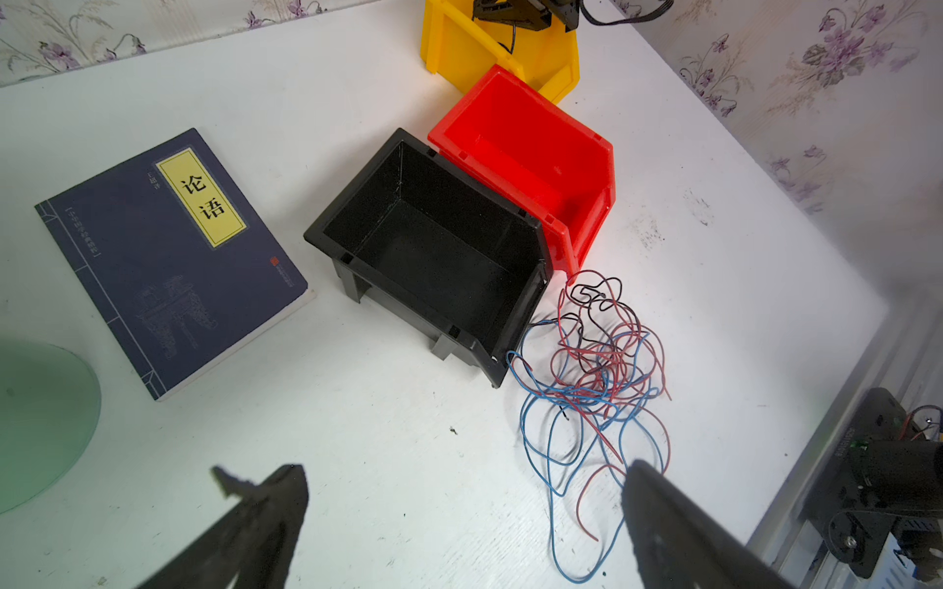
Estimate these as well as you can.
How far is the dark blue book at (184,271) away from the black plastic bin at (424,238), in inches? I get 7.8 inches.
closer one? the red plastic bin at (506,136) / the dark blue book It's the dark blue book.
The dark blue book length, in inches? 7.2 inches.
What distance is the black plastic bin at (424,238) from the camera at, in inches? Estimated at 13.0 inches.
